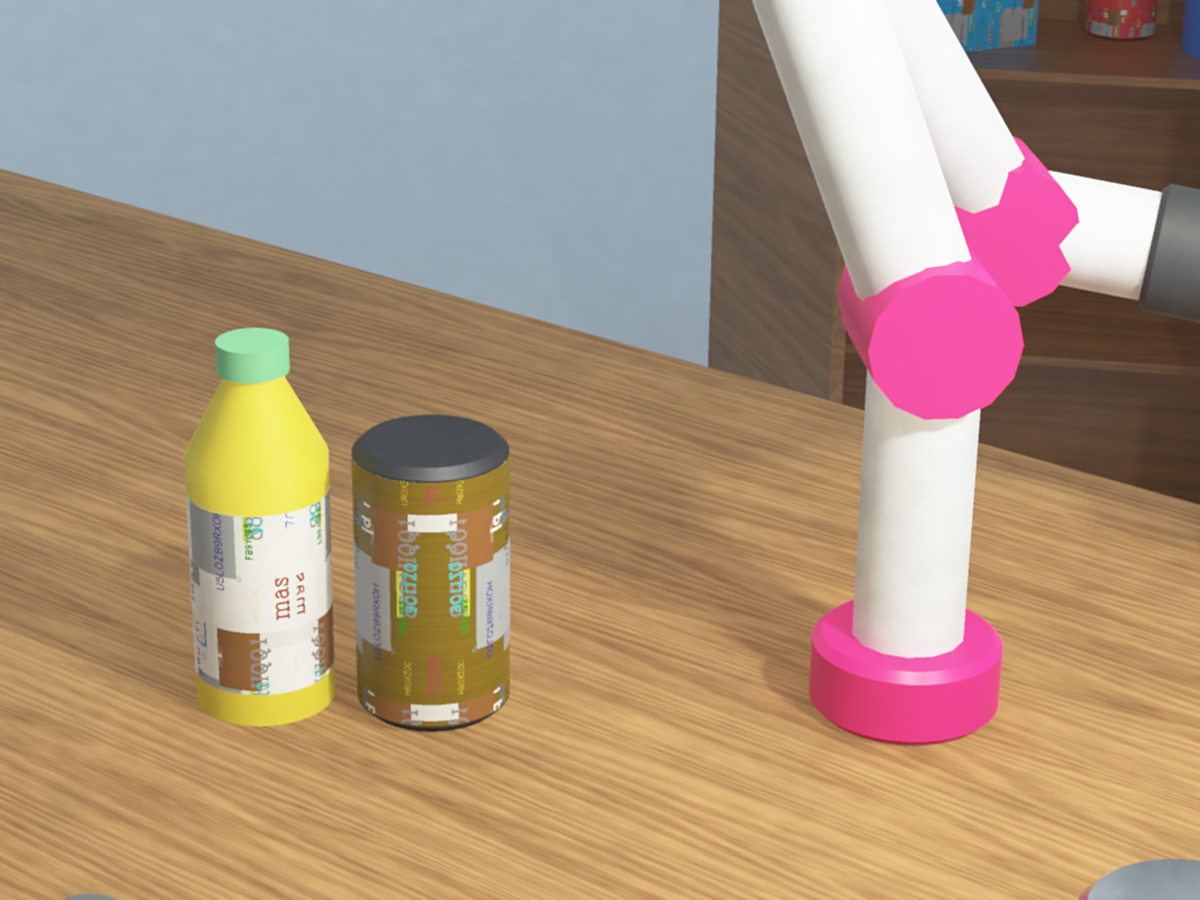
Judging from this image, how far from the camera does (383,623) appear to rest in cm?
110.5

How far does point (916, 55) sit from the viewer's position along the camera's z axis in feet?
3.509

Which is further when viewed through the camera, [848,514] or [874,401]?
[848,514]

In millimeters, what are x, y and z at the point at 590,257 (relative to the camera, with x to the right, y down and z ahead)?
(-15, -294, 4042)

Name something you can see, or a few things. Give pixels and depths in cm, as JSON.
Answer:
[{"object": "bottle", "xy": [259, 542], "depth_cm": 109.2}]

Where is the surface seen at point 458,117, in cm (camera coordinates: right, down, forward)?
(-25.5, -59.8, 475.4)

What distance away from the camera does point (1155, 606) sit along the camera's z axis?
1243 millimetres

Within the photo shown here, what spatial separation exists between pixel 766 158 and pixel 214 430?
1582 mm

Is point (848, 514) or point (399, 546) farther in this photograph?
point (848, 514)

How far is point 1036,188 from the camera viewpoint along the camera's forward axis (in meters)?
1.138

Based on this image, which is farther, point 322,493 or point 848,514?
point 848,514

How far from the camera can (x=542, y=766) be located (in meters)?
1.097

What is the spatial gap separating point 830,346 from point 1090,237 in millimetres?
1371

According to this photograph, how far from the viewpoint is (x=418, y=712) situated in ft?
3.656

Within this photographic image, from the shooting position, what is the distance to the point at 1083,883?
40.11 inches

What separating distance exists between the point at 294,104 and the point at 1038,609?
372.9cm

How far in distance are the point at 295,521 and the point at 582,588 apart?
201mm

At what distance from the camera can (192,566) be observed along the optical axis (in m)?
1.115
